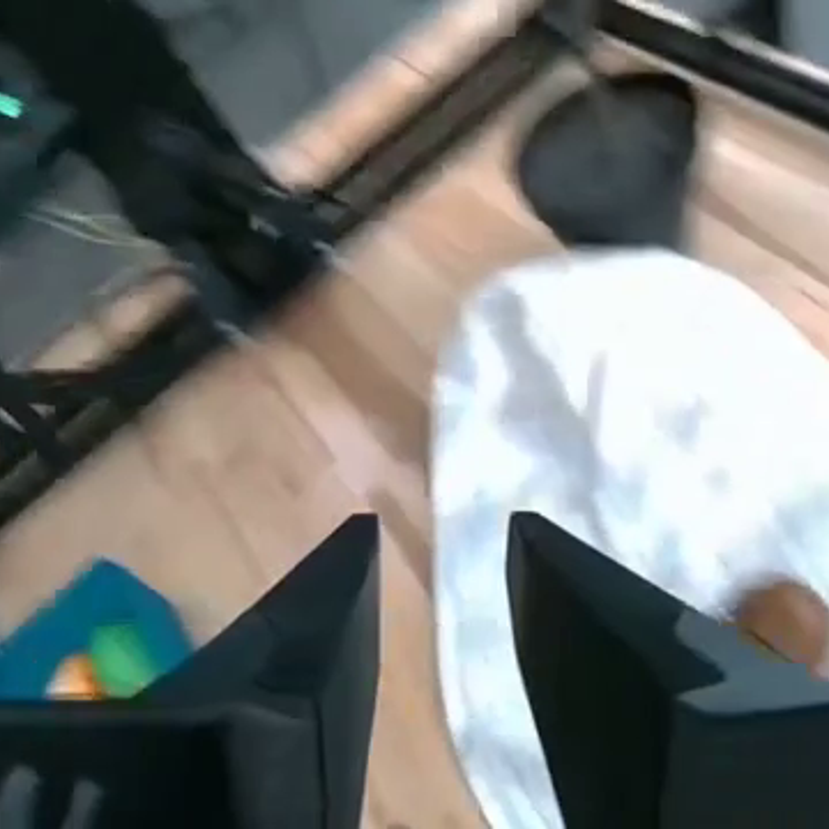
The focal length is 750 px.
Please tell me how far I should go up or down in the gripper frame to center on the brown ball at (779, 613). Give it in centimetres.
The gripper should go 14.5 cm down.
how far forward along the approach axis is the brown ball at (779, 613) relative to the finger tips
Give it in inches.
The brown ball at (779, 613) is 7.3 in ahead.
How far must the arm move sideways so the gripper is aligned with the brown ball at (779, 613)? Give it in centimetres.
It comes to 16.8 cm to the right.
